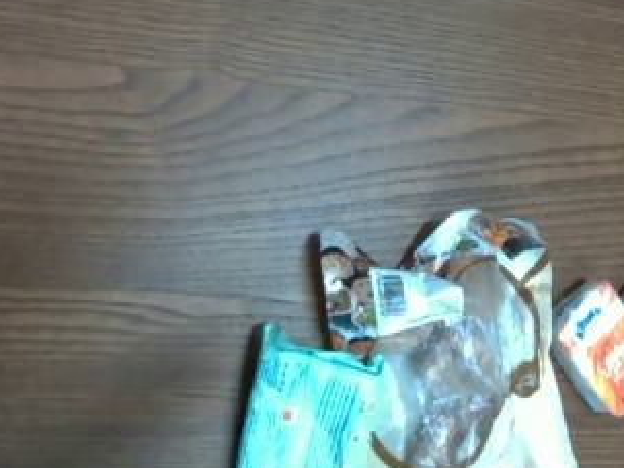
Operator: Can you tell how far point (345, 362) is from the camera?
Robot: Roughly 35.3 cm.
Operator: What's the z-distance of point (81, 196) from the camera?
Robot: Roughly 36.6 cm.
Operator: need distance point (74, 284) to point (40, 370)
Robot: Roughly 4.8 cm.
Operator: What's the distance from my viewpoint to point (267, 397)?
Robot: Roughly 35.1 cm.
